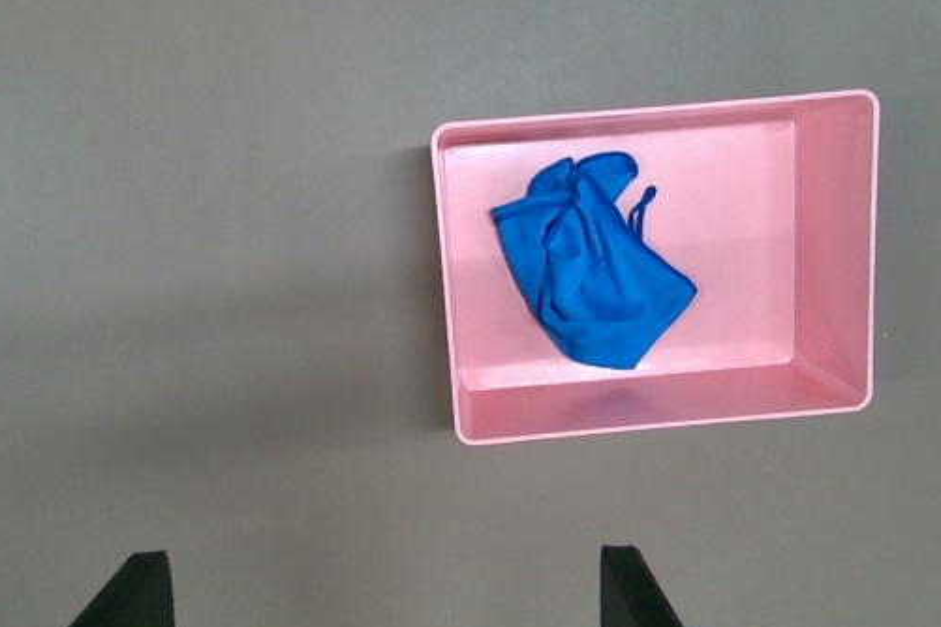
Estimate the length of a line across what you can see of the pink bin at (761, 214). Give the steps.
Physical span ≈ 33.4 cm
Edge pixels: (446, 285), (873, 251)
Span in the image = sqrt((873 - 446)^2 + (285 - 251)^2) = 428 px
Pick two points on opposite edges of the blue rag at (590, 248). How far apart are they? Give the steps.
Physical span ≈ 18.1 cm
Edge pixels: (553, 163), (639, 357)
Span in the image = sqrt((639 - 553)^2 + (357 - 163)^2) = 212 px
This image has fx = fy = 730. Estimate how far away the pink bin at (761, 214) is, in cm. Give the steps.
Depth = focal length * physical span / span in the image = 730 * 33.4 / 428 = 57.0 cm
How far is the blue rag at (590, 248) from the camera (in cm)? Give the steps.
Depth = focal length * physical span / span in the image = 730 * 18.1 / 212 = 62.3 cm
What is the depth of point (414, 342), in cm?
64.4
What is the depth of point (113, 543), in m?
0.675
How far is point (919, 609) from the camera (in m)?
0.699
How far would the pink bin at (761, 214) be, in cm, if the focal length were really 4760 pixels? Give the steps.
Depth = focal length * physical span / span in the image = 4760 * 33.4 / 428 = 371.5 cm
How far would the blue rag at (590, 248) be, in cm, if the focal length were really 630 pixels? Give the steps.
Depth = focal length * physical span / span in the image = 630 * 18.1 / 212 = 53.8 cm
